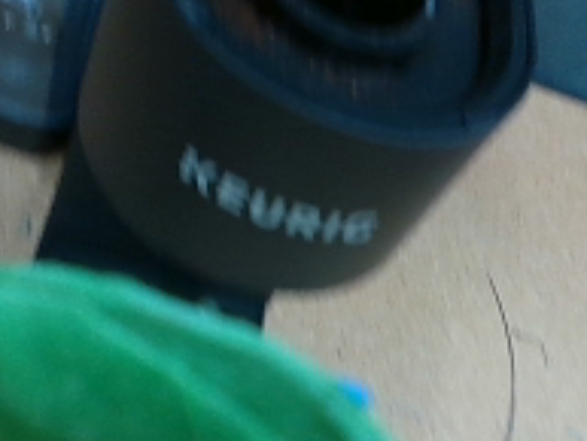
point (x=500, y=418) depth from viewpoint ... 536 millimetres
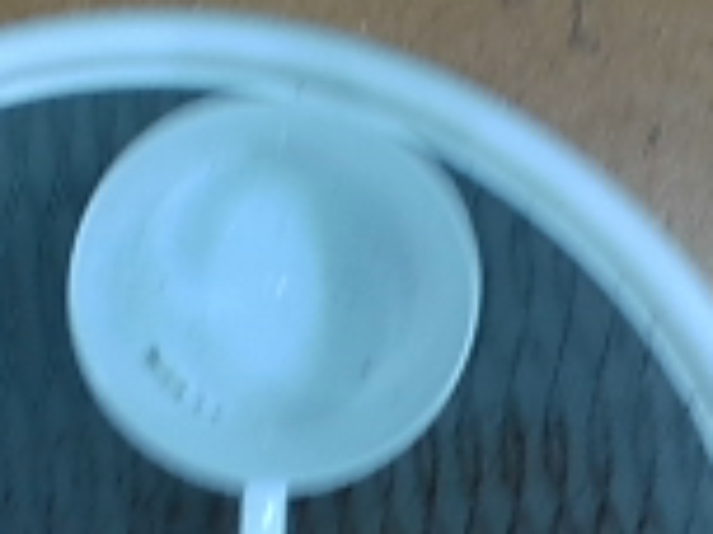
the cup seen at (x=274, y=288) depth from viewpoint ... 321 millimetres
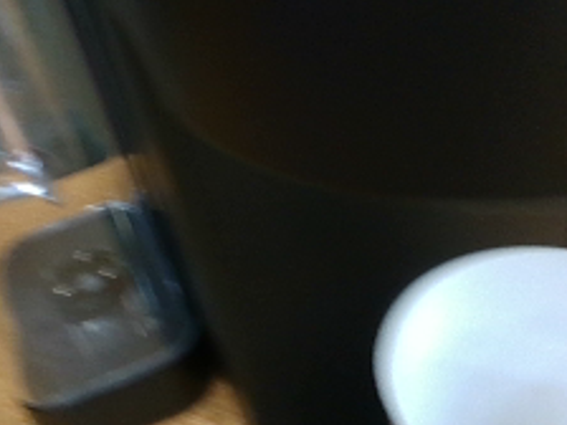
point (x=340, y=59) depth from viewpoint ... 81 millimetres
